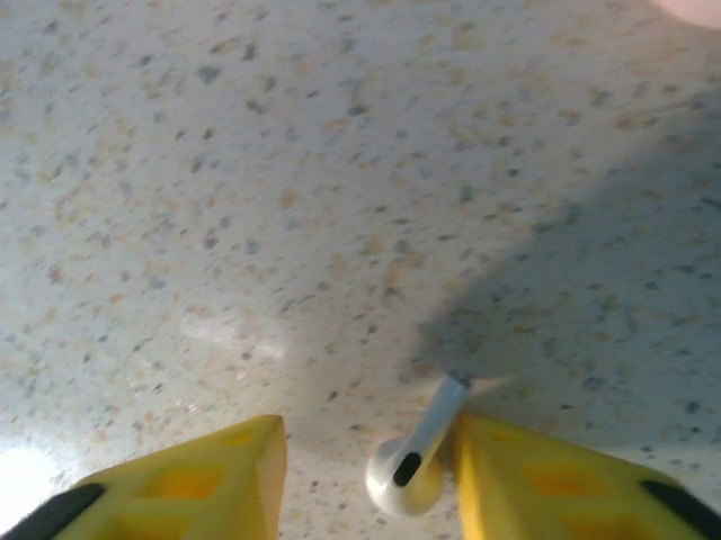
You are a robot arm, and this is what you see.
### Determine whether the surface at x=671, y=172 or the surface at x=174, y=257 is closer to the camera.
The surface at x=671, y=172.

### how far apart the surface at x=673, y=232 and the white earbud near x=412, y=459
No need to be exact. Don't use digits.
Seven centimetres.

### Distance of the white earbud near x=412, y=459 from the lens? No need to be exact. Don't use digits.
Nine centimetres.

